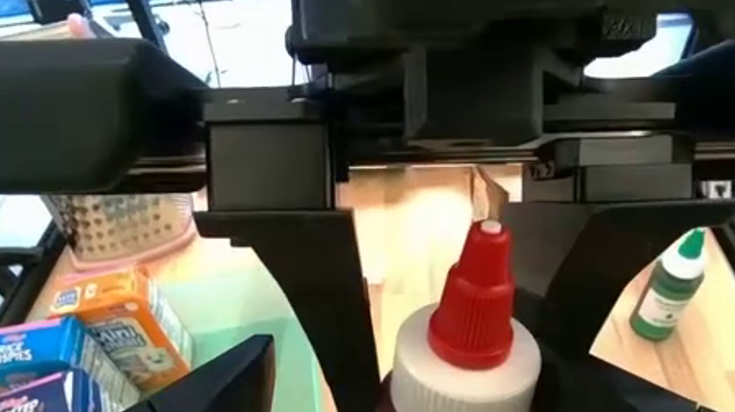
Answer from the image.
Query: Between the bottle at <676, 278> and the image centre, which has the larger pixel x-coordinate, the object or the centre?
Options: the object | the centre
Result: the object
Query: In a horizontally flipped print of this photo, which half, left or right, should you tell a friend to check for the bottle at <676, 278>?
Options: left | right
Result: left
